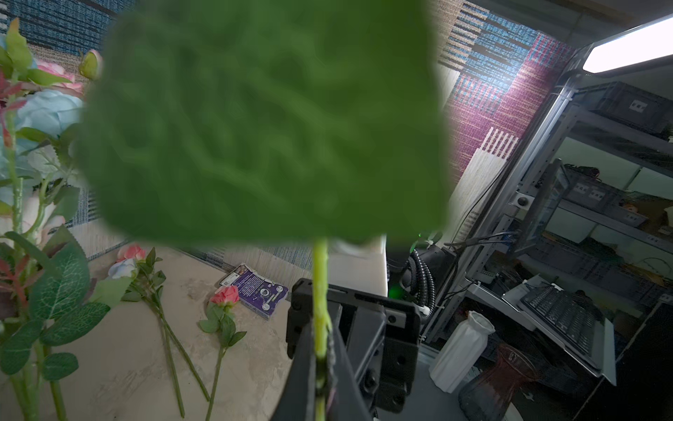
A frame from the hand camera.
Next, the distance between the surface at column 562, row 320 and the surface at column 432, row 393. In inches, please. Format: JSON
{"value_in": 15.5}
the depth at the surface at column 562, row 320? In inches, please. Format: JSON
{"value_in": 20.2}
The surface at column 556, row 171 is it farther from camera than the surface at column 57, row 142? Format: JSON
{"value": true}
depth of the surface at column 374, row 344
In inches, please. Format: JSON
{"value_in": 5.9}
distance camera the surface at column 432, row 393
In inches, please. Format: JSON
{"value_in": 27.3}
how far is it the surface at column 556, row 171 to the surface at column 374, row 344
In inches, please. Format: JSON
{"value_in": 24.3}
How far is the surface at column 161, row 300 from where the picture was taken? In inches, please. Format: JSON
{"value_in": 25.5}
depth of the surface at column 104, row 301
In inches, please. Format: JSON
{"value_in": 8.2}
